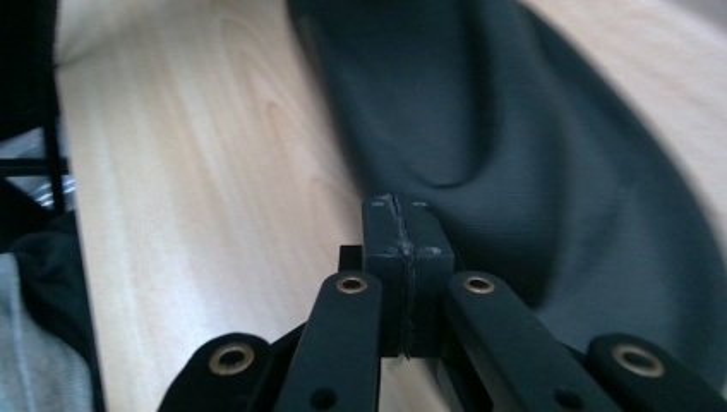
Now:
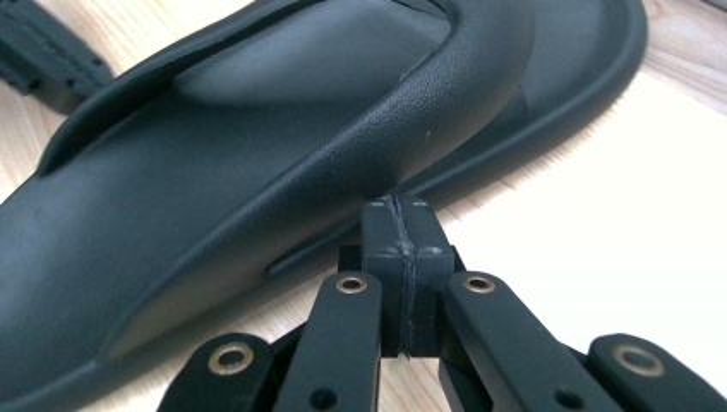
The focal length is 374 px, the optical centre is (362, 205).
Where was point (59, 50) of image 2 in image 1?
moved
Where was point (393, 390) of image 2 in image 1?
hidden
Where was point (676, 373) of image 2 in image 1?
on the gripper
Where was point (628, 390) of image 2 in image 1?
on the gripper
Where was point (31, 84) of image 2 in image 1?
moved
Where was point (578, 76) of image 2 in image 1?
out of view
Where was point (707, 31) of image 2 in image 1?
out of view
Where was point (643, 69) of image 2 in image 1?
out of view
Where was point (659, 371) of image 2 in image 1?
on the gripper
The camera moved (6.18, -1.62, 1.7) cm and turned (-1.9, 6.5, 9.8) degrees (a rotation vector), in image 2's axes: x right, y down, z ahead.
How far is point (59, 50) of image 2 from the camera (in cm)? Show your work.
Same point in image 1: it moved, so can't triangulate
Depth by eye ~ 13.3 cm
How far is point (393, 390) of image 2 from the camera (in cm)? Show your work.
Same point in image 1: hidden, so can't triangulate
Depth by eye ~ 12.1 cm
